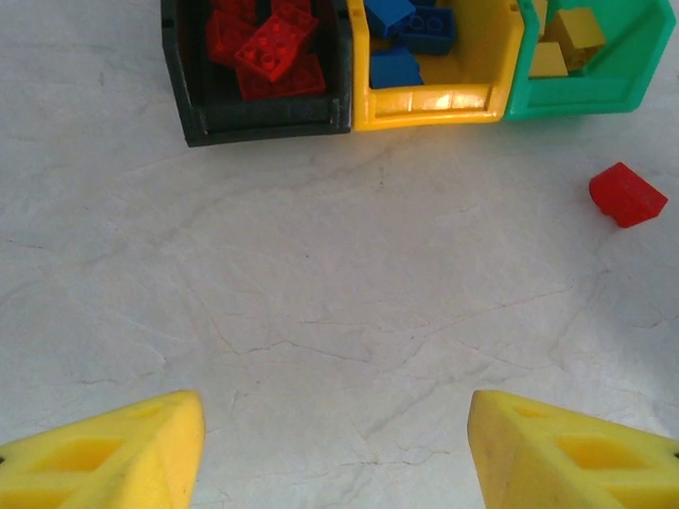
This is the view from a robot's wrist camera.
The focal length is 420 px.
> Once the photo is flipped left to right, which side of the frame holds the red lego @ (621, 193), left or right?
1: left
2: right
1
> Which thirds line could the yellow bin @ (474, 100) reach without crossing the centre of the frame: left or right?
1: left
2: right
2
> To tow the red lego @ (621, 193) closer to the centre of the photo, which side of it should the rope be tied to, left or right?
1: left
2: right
1
